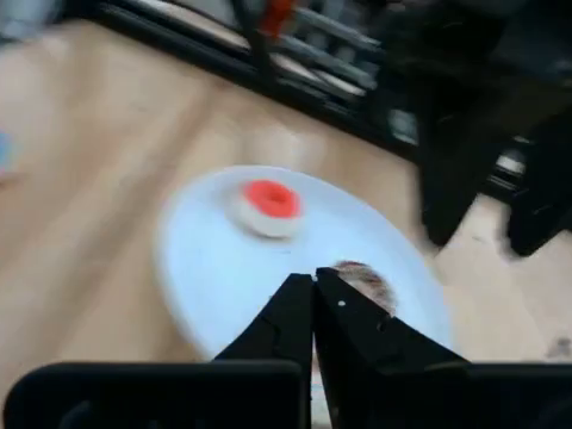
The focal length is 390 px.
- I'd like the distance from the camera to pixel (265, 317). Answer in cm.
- About 7.4 centimeters.
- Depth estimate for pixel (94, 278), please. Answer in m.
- About 0.197 meters.
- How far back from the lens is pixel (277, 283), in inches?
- About 9.3 inches.
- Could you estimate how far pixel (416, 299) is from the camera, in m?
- About 0.267 meters.
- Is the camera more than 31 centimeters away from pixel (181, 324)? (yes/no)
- No.
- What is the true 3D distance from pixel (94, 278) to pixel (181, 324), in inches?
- About 2.0 inches.
